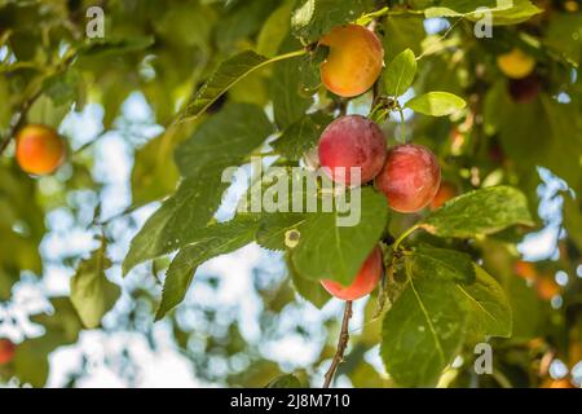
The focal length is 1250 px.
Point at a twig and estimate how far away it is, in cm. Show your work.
Position in the image: (340, 346)
Opposite edges: (327, 387), (351, 300)
Span in pixels = √((351 − 327)² + (387 − 300)²) = 90 px
Physical span ≈ 3.6 cm
Distance = focal length × physical span / span in pixels = 1250 × 3.6 / 90 = 50.0 cm
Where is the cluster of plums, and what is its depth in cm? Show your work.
Position in the image: (367, 146)
Opposite edges: (349, 25), (373, 289)
Span in pixels = √((373 − 349)² + (289 − 25)²) = 265 px
Physical span ≈ 10.6 cm
Distance = focal length × physical span / span in pixels = 1250 × 10.6 / 265 = 50.0 cm
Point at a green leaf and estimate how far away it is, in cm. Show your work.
Position in the image: (199, 180)
Opposite edges: (126, 272), (252, 105)
Span in pixels = √((252 − 126)² + (272 − 105)²) = 209 px
Physical span ≈ 10.4 cm
Distance = focal length × physical span / span in pixels = 1250 × 10.4 / 209 = 62.2 cm
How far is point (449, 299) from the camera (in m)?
0.491
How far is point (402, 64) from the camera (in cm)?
52.3
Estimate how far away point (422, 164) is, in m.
0.497
